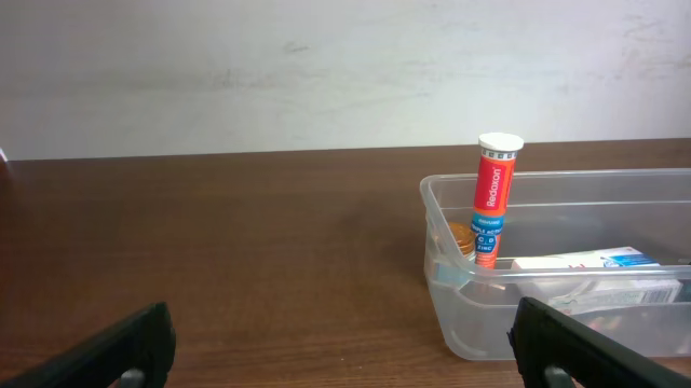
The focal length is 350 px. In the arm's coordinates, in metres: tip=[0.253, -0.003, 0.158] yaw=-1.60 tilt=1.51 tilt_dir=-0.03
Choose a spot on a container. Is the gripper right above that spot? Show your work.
Container: pixel (579, 210)
Spot straight below the gripper: below the picture
Offset right in the picture ~ 0.218 m
Offset up in the picture ~ 0.209 m
Picture right, in the arm's axes = (cos(yaw), sin(yaw)) = (cos(-1.60), sin(-1.60)) = (-0.029, -1.000)
Picture up, in the arm's axes = (-sin(yaw), cos(yaw)) = (1.000, -0.029)
Move = offset right * picture right + offset up * picture up = 0.218 * (-0.029, -1.000) + 0.209 * (1.000, -0.029) = (0.203, -0.224) m
New position = tip + move = (0.253, -0.003) + (0.203, -0.224) = (0.456, -0.227) m
Length of the move = sqrt(0.203**2 + (-0.224)**2) = 0.302 m
Lined up (within 0.02 m)? 0.302 >= 0.02, so no
